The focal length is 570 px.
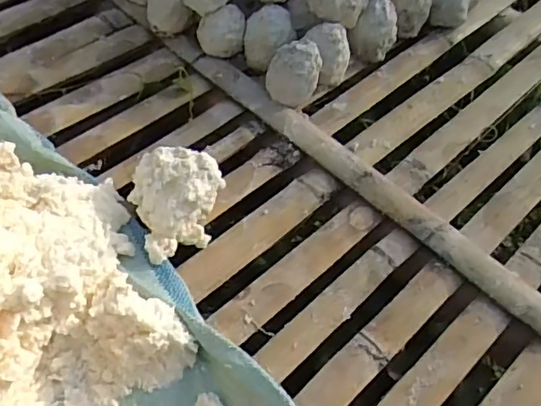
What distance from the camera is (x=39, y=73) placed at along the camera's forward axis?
2.535 feet

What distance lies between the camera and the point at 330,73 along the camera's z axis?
75.8 centimetres

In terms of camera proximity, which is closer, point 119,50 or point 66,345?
point 66,345

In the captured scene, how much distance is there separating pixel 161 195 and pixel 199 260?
82 mm

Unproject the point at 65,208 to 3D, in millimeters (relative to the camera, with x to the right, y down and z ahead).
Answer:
(-210, 5, 582)

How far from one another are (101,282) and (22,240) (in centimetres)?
8.8

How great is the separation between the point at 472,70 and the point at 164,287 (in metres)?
0.550

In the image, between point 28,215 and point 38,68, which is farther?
point 38,68

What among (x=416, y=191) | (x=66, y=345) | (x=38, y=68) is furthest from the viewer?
(x=38, y=68)

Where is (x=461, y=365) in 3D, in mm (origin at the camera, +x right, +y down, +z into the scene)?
(188, 160, 558)

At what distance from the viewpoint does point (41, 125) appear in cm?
71.0

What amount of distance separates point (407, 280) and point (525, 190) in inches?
8.29

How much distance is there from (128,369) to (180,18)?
481 mm

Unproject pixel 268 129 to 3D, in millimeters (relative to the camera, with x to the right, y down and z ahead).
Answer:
(-3, -94, 732)

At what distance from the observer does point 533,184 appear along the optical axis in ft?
2.309

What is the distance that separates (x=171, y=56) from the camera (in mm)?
795

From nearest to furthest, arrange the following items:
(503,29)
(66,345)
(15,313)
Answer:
(15,313) < (66,345) < (503,29)

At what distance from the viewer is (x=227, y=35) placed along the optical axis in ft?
2.507

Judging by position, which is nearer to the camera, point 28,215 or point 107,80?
point 28,215

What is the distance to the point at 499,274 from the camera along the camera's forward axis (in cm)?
60.9

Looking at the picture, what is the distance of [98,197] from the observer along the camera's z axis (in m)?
0.625

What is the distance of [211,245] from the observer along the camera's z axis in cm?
63.1

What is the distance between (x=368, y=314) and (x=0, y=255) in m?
0.359
